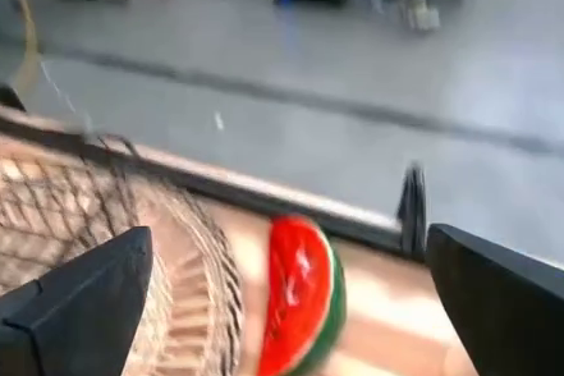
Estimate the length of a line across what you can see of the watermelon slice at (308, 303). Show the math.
Actual size: about 6.2 cm
Endpoints: (267, 300), (346, 307)
Size in pixels = sqrt((346 - 267)^2 + (307 - 300)^2) = 79 px
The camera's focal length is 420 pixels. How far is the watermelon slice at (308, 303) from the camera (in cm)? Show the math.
Depth = focal length * actual size / size in pixels = 420 * 6.2 / 79 = 33.0 cm
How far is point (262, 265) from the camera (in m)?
0.369
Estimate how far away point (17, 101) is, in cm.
58.2
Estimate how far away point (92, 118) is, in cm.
192.2
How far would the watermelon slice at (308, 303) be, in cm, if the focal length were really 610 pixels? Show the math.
Depth = focal length * actual size / size in pixels = 610 * 6.2 / 79 = 47.9 cm
